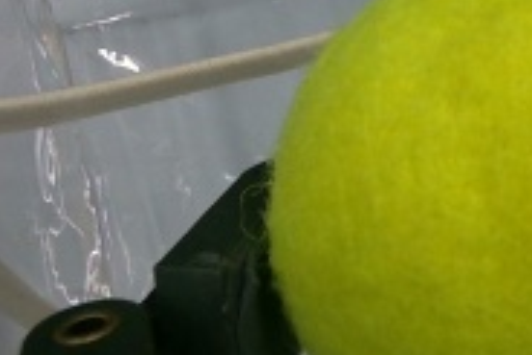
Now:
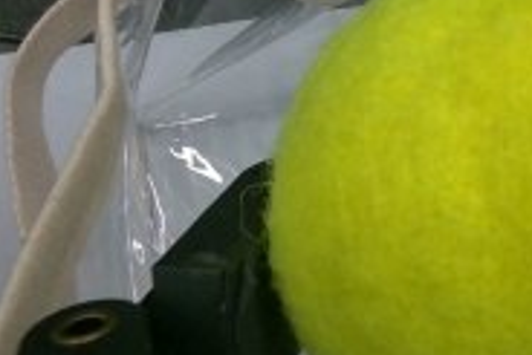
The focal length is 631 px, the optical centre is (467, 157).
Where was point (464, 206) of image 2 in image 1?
moved
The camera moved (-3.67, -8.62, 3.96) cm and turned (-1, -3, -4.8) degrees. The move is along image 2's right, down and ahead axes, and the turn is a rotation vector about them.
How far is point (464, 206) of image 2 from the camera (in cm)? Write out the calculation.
In image 1: it moved, so can't triangulate
Depth ≈ 5.3 cm
